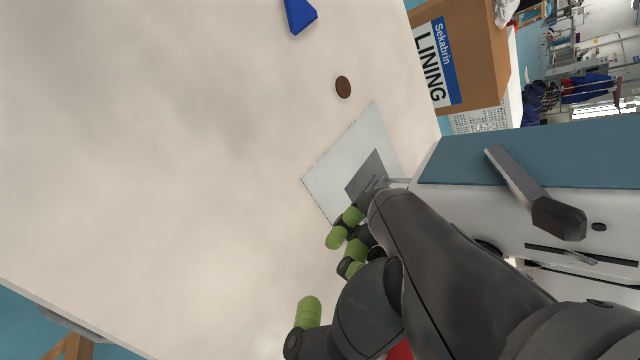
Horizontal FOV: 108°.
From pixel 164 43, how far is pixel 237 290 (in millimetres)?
204

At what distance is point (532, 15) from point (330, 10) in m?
6.107

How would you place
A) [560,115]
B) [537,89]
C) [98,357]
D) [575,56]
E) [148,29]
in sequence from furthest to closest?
[575,56] → [560,115] → [537,89] → [98,357] → [148,29]

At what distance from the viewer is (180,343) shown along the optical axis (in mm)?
179

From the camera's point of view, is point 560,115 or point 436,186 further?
point 560,115

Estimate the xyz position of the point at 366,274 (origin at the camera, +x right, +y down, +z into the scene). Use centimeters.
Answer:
(1.9, 3.9, 9.6)

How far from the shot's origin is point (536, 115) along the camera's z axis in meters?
5.472

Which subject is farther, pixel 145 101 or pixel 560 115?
pixel 560 115

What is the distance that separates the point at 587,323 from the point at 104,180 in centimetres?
21.8

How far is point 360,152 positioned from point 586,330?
282 mm

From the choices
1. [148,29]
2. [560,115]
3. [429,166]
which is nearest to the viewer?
[148,29]

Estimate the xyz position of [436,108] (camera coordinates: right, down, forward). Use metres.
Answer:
(0.886, -0.544, 1.786)

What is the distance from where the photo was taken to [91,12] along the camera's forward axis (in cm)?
14.3

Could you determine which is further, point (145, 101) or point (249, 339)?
point (249, 339)

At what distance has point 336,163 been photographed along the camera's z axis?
28.9 cm

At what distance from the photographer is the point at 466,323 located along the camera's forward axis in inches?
2.42

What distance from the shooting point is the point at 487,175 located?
0.192 m

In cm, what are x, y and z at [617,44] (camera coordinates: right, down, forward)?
(1288.1, -586.7, 1016.5)

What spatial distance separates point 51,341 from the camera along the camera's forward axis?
0.641m

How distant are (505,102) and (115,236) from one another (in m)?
2.866

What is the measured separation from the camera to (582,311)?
5.2 cm

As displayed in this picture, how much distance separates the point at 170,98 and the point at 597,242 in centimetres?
31.2

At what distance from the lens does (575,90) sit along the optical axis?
615.8cm
